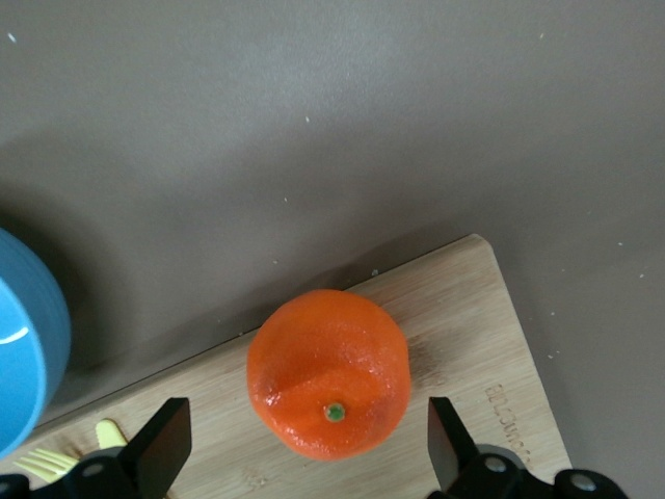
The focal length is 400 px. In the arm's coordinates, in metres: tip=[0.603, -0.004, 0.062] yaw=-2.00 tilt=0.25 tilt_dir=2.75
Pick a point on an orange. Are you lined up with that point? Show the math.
Orange: at (328, 378)
Going straight down, the gripper lands at: (310, 406)
Offset right in the image ~ 0.008 m
Offset up in the image ~ 0.015 m
Image right, in the arm's axes = (cos(yaw), sin(yaw)) = (cos(-2.00), sin(-2.00)) = (-0.416, -0.909)
Image up, in the arm's axes = (-sin(yaw), cos(yaw)) = (0.909, -0.416)
Move = offset right * image right + offset up * image up = 0.008 * (-0.416, -0.909) + 0.015 * (0.909, -0.416) = (0.010, -0.014) m
Goal = tip + move = (0.603, -0.004) + (0.010, -0.014) = (0.613, -0.018) m
Distance to move = sqrt(0.010**2 + (-0.014)**2) = 0.017 m
Lined up (within 0.02 m)? 0.017 < 0.02, so yes
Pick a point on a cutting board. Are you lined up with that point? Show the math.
Cutting board: at (449, 300)
Going straight down, the gripper lands at: (310, 406)
Offset right in the image ~ 0.071 m
Offset up in the image ~ 0.019 m
Image right, in the arm's axes = (cos(yaw), sin(yaw)) = (cos(-2.00), sin(-2.00)) = (-0.416, -0.909)
Image up, in the arm's axes = (-sin(yaw), cos(yaw)) = (0.909, -0.416)
Move = offset right * image right + offset up * image up = 0.071 * (-0.416, -0.909) + 0.019 * (0.909, -0.416) = (-0.012, -0.072) m
Goal = tip + move = (0.603, -0.004) + (-0.012, -0.072) = (0.591, -0.076) m
Distance to move = sqrt((-0.012)**2 + (-0.072)**2) = 0.073 m
Lined up (within 0.02 m)? 0.073 >= 0.02, so no
